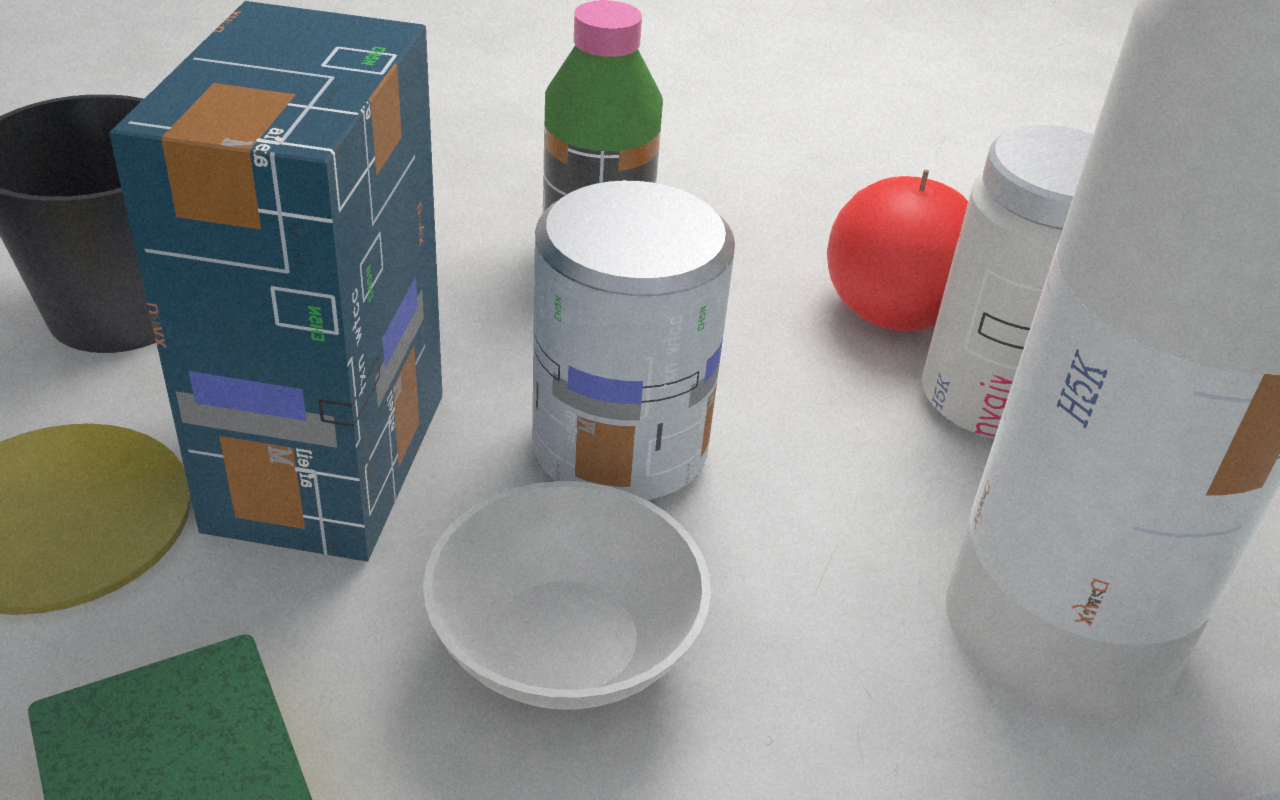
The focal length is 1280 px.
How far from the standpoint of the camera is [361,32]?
44.0 centimetres

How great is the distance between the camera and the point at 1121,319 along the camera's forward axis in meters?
0.359

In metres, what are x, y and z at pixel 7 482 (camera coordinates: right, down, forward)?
(-0.245, 0.032, 0.497)

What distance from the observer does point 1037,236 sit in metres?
0.492

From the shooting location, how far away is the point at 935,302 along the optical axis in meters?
0.582

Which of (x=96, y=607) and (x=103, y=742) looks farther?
(x=96, y=607)

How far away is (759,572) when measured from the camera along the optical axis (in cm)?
49.2

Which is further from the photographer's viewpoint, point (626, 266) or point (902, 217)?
point (902, 217)

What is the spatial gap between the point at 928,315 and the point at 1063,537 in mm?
198

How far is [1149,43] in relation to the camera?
329 mm

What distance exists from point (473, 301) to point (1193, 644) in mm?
347

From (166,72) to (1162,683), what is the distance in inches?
25.35

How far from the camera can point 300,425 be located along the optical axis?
442 millimetres

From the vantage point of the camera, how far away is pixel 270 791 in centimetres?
37.6

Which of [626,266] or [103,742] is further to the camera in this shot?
[626,266]

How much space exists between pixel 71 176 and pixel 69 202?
8.7cm

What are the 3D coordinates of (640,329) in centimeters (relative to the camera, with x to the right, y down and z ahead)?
(0.0, -2.5, 45.5)
